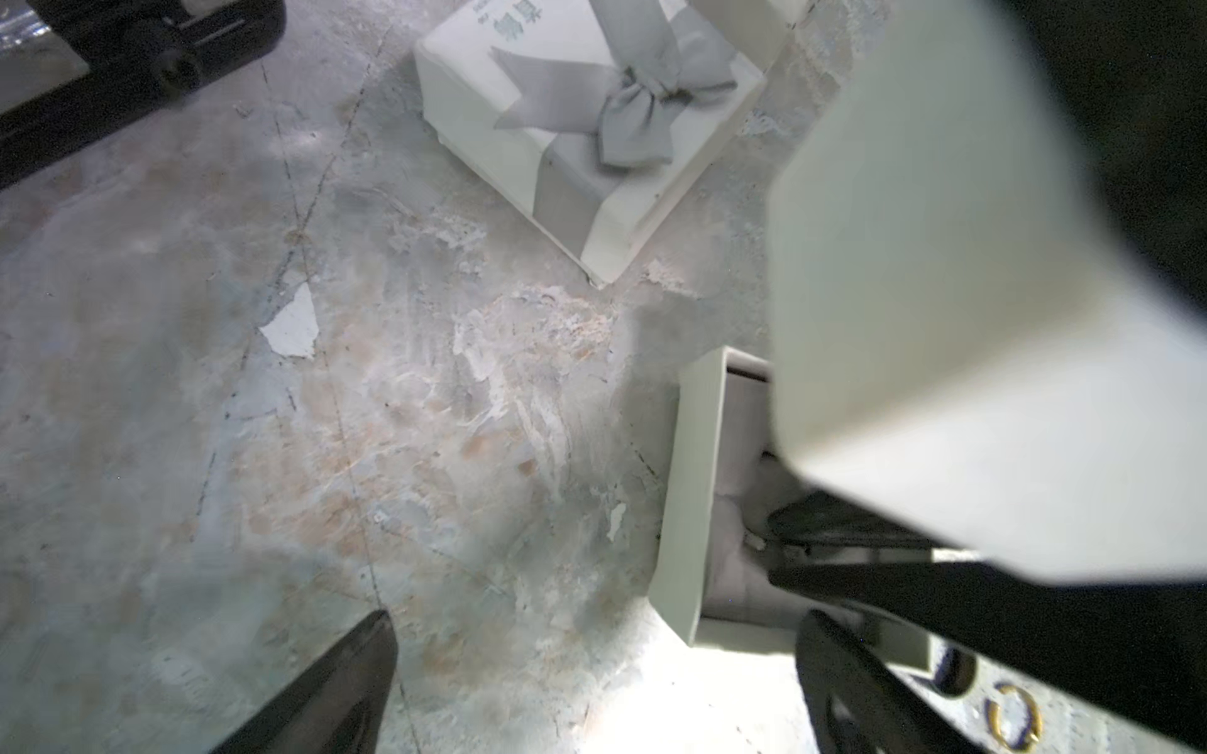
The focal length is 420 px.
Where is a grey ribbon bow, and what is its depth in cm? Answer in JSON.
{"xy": [576, 98], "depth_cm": 11.3}
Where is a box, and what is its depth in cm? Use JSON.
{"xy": [471, 92], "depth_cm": 10.9}
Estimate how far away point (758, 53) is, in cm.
15.0
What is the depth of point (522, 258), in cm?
14.4
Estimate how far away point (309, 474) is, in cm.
12.1
